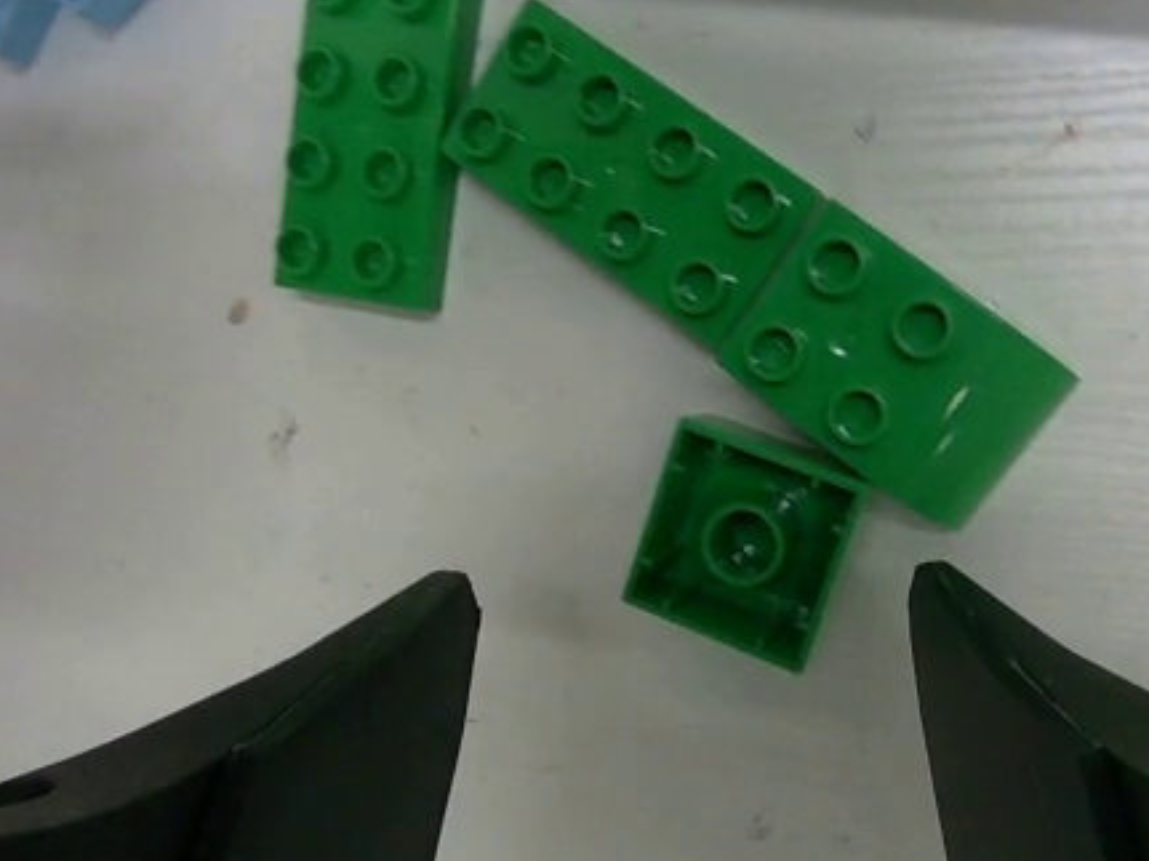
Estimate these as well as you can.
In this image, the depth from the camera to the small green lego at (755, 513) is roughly 17 cm.
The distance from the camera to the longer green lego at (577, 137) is 18 cm.
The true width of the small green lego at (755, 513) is 3 cm.
